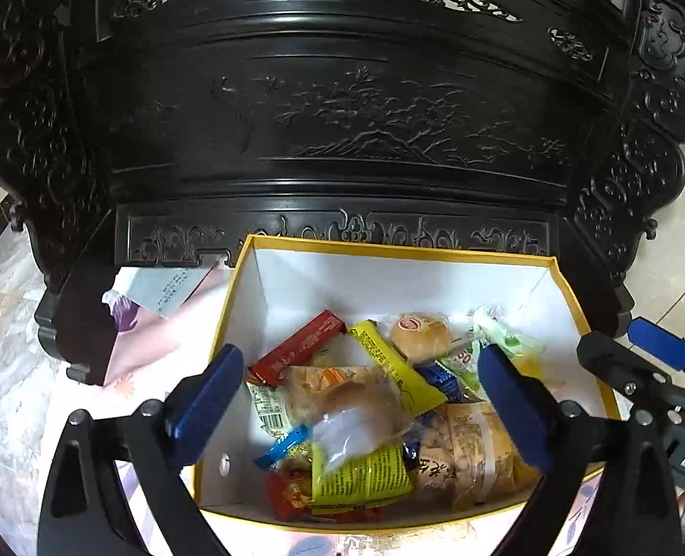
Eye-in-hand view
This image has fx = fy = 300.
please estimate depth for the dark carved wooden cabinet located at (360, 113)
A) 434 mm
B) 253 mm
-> B
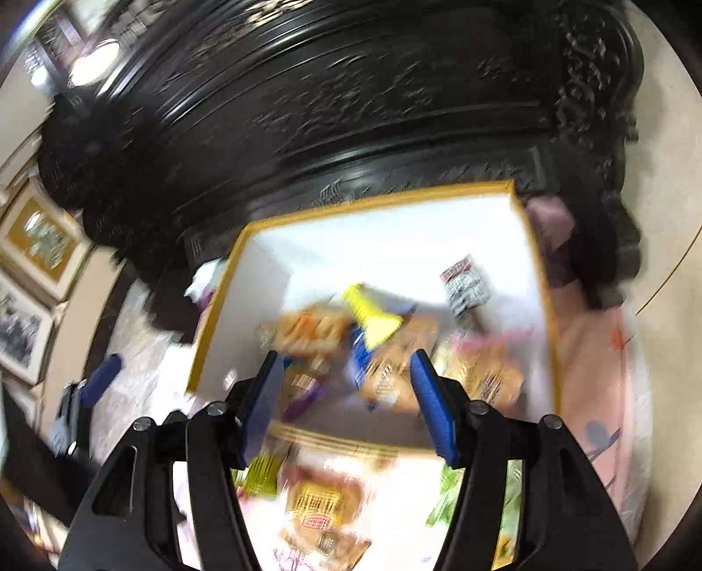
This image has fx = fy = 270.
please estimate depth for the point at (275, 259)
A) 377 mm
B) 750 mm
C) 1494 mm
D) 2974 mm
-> A
